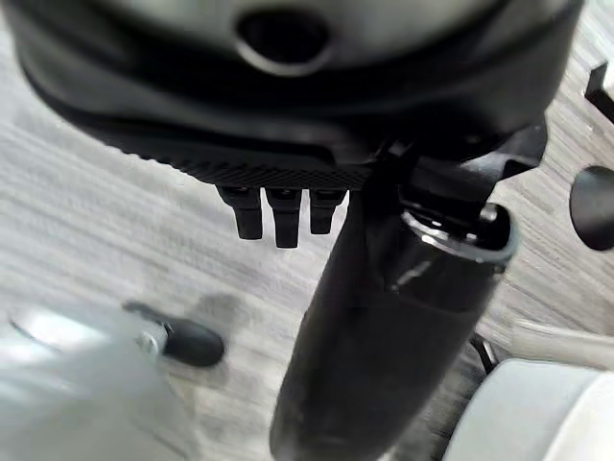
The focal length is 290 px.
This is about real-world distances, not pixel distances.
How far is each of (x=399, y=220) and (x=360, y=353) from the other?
0.04 meters

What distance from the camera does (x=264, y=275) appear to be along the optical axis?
58.4cm

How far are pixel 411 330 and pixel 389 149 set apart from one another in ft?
0.15

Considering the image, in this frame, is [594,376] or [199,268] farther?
[199,268]

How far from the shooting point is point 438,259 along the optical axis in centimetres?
6.4

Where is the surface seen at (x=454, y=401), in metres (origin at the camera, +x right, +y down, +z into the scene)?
(0.314, 0.378, 0.688)

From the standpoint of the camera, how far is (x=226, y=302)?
567 mm

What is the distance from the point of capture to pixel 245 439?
57.6cm

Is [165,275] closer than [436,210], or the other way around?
[436,210]

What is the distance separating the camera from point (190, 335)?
52.5 cm

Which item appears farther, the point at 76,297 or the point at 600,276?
the point at 600,276

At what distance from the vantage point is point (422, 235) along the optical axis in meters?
0.06

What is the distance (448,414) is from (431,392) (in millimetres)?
749

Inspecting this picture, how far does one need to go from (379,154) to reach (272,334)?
57.5 cm

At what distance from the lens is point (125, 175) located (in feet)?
1.71

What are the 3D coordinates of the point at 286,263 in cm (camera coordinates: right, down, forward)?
(-7.1, 4.5, 59.6)

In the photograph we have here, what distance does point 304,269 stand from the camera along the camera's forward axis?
0.60 metres

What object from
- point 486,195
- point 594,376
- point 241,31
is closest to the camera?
point 241,31

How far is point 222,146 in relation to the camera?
6.4 centimetres

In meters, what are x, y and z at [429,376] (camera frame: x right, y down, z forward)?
(0.030, 0.037, 0.081)

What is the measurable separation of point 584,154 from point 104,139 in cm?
110.0

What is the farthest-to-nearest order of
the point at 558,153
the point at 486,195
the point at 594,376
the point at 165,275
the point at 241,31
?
1. the point at 558,153
2. the point at 165,275
3. the point at 594,376
4. the point at 486,195
5. the point at 241,31

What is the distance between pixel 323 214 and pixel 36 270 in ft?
1.95
